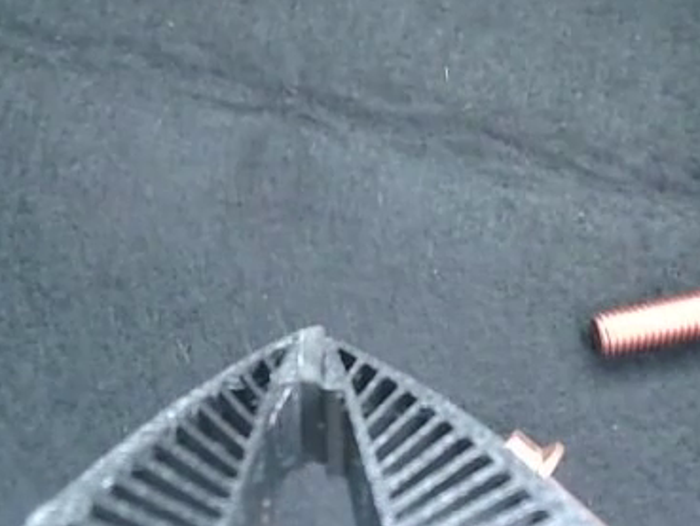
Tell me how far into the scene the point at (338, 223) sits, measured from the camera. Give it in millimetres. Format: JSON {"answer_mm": 181}
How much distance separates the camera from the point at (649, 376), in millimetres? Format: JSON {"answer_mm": 168}
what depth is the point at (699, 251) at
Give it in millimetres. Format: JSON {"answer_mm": 177}
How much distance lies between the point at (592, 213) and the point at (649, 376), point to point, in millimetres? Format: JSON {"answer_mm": 36}
